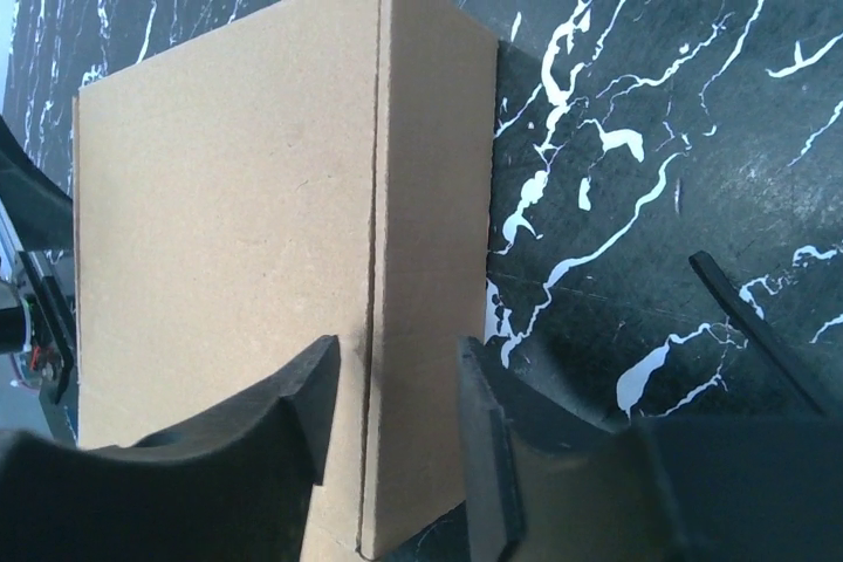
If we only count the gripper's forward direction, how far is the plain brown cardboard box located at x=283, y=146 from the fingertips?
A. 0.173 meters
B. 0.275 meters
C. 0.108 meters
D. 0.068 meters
D
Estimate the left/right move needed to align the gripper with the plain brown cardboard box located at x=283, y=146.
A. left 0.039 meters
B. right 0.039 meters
A
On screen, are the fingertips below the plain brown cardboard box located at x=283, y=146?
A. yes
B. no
A
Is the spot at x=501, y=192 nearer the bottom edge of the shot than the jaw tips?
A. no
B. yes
A
